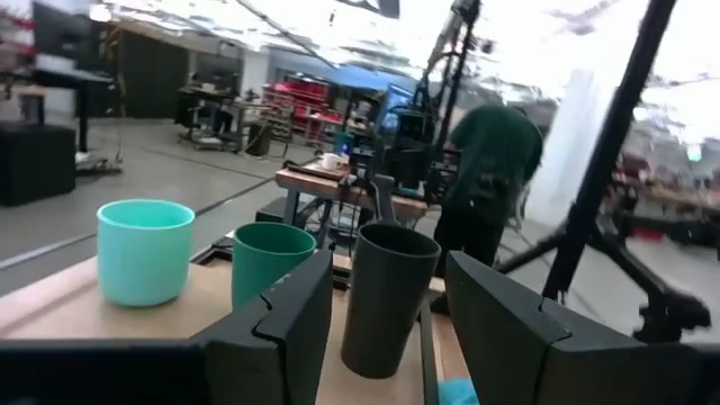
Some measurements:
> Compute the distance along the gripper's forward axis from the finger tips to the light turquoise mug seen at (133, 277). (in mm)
195 mm
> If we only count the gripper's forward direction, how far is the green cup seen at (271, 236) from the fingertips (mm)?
244 mm
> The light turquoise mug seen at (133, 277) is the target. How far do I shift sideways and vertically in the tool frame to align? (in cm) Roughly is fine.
left: 22 cm, down: 12 cm
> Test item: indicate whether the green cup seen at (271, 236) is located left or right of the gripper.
left
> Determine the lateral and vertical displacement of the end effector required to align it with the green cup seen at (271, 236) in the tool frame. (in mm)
left: 104 mm, down: 102 mm
